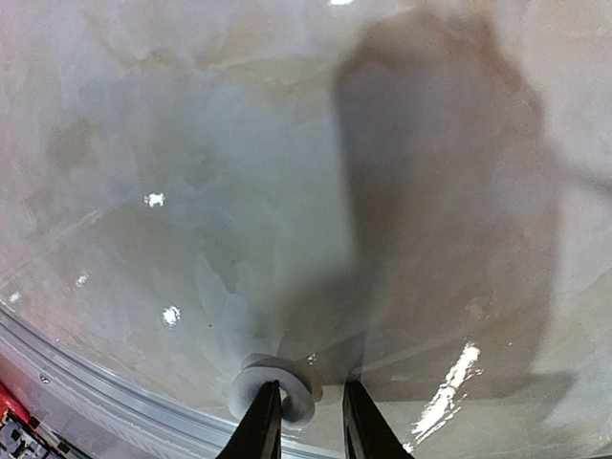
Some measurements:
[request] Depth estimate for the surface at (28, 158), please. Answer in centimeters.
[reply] 8.3 cm
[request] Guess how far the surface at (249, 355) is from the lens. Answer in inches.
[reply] 3.8 in
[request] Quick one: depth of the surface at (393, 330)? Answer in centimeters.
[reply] 7.8 cm
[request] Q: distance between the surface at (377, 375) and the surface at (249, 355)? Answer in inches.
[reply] 1.6 in
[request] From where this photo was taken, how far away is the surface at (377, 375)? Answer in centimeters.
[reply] 8.8 cm
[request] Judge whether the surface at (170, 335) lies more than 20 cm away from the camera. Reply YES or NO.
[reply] NO
